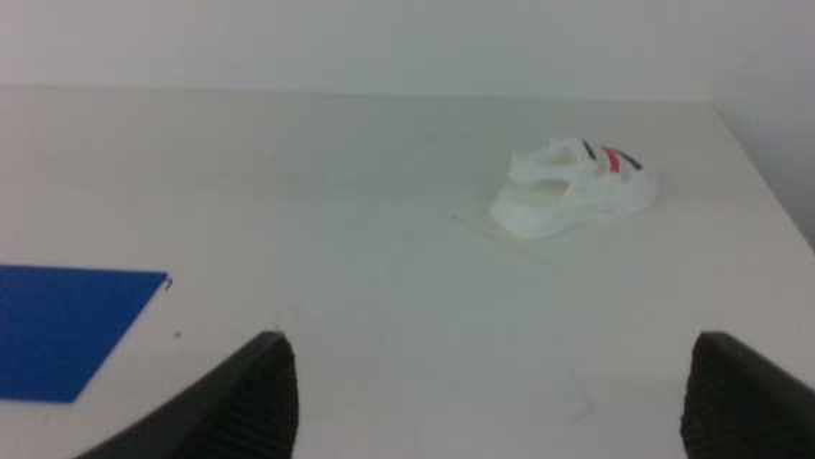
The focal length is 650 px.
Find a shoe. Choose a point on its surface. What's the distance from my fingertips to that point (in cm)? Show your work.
Where the fingertips would meet: at (496, 373), depth ≈ 11.9 cm
Shoe: at (574, 189), depth ≈ 43.2 cm
Ahead = object depth - fingertip depth = 43.2 - 11.9 = 31.3 cm
Right of the fingertips ≈ 6.9 cm
Down from the fingertips ≈ -3.9 cm
Straight-line distance = √(ahead² + right² + down²) = √(31.3² + 6.9² + (-3.9)²) = 32.3 cm
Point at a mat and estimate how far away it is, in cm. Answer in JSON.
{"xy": [65, 327], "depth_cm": 35.1}
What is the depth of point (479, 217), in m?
0.446
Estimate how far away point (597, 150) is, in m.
0.442
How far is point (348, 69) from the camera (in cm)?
63.6
